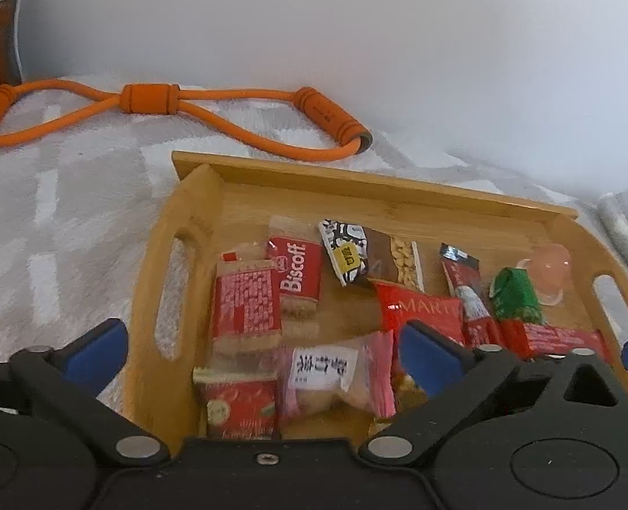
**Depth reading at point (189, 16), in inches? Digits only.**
16.5

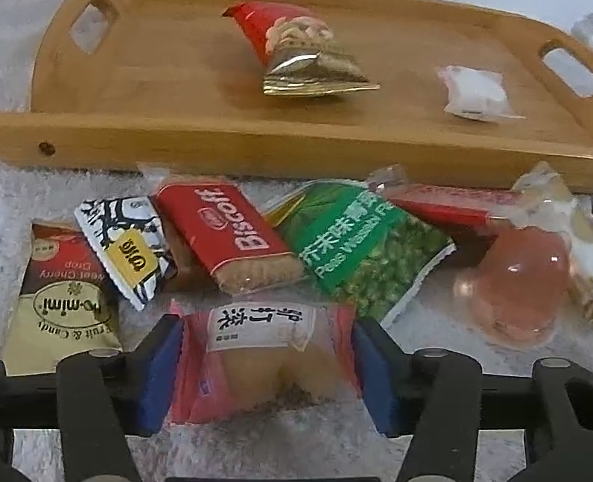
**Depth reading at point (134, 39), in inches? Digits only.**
13.3

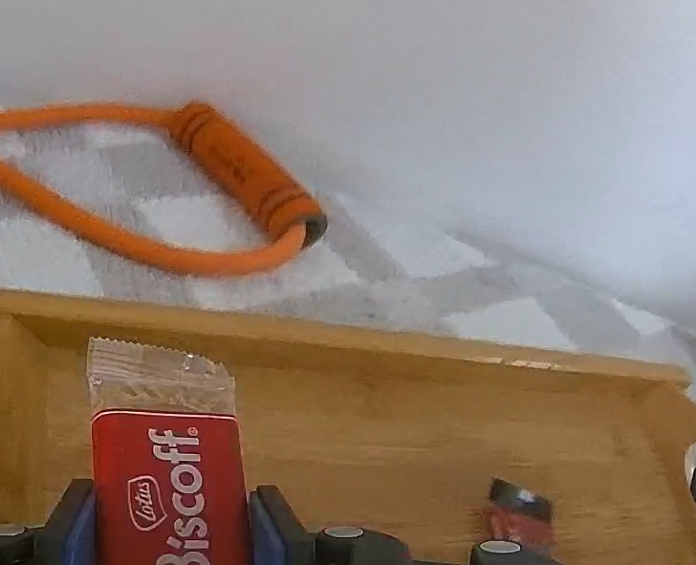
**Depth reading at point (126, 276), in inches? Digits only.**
11.6

